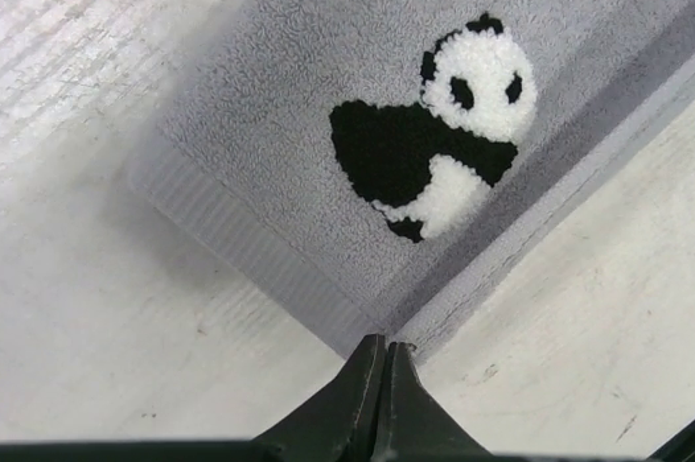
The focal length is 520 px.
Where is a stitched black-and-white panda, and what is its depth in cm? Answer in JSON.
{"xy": [427, 160], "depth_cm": 16.9}
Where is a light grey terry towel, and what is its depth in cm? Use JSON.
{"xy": [377, 137], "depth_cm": 16.1}
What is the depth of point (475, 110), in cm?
16.7
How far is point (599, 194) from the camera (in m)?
0.203
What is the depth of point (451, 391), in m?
0.225
